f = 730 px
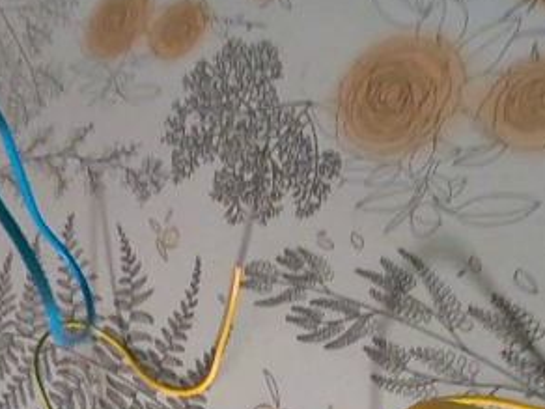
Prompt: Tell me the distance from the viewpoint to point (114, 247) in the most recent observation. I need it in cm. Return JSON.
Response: {"value_cm": 27.0}

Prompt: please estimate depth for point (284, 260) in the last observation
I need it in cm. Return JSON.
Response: {"value_cm": 22.9}

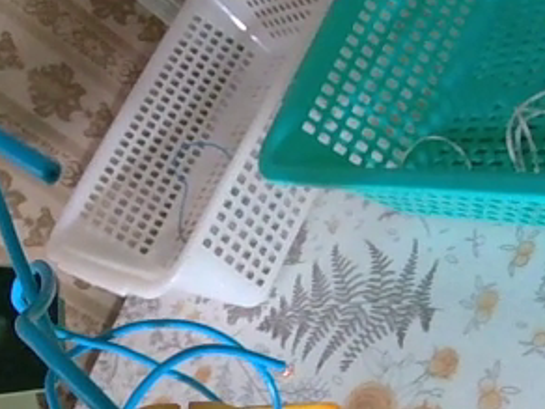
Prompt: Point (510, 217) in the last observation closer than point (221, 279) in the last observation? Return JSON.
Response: {"value": true}

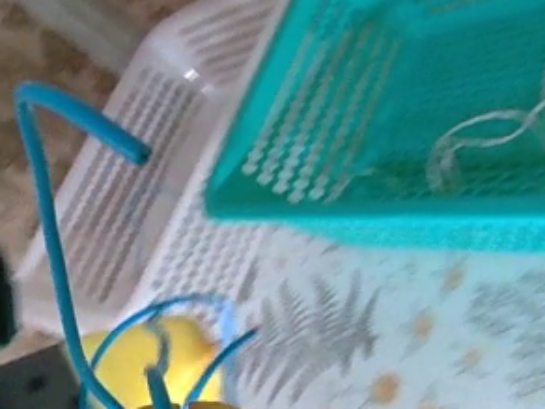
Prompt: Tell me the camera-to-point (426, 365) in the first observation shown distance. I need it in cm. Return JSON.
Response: {"value_cm": 19.6}

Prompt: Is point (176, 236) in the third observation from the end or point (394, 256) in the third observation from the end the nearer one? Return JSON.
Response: {"value": "point (394, 256) in the third observation from the end"}

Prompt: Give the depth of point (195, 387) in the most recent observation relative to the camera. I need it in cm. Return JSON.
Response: {"value_cm": 21.6}

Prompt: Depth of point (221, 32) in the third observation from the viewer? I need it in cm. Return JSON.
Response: {"value_cm": 72.7}

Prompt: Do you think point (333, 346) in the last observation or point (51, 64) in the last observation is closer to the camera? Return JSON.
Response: {"value": "point (333, 346) in the last observation"}

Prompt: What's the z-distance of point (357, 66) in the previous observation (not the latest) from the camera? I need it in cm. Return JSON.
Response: {"value_cm": 52.4}

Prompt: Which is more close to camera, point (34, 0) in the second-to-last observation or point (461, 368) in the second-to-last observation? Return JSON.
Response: {"value": "point (461, 368) in the second-to-last observation"}

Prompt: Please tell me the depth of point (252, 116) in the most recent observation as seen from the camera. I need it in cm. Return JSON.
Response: {"value_cm": 52.8}

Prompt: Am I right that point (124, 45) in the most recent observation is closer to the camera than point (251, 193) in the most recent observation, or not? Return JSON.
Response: {"value": false}

